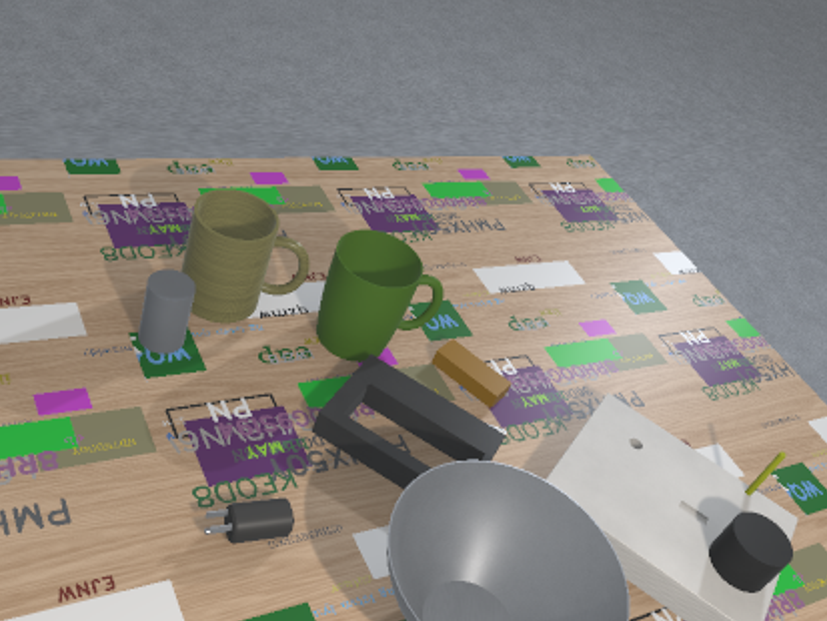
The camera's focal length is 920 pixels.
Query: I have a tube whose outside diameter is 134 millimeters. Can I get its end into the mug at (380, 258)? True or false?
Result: False
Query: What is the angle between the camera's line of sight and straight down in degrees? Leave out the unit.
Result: 52
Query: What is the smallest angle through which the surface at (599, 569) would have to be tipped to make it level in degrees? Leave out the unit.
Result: 67
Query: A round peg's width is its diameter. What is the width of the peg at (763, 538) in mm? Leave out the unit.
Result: 52
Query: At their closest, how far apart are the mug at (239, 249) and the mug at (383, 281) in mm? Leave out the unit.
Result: 18
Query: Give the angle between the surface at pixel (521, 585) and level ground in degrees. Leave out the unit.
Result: 51
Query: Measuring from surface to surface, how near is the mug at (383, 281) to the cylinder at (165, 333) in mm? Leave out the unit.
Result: 119
